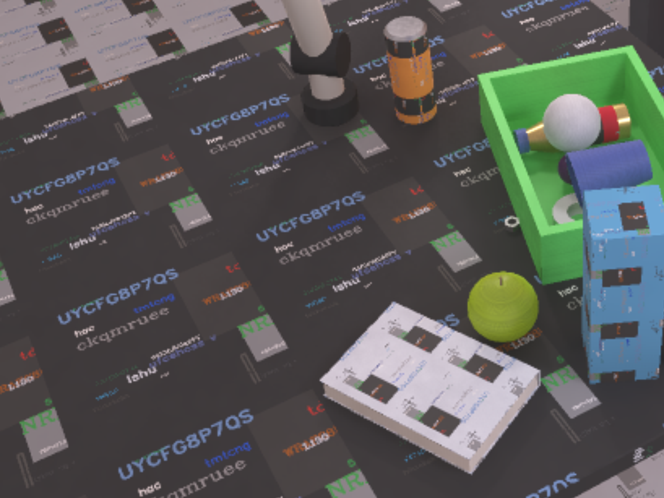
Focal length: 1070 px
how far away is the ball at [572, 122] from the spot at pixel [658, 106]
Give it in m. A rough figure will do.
0.1 meters.
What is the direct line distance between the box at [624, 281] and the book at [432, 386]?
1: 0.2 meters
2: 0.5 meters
1
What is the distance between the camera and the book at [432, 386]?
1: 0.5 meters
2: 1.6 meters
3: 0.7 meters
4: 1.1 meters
4
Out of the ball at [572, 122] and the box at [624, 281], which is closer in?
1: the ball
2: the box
2
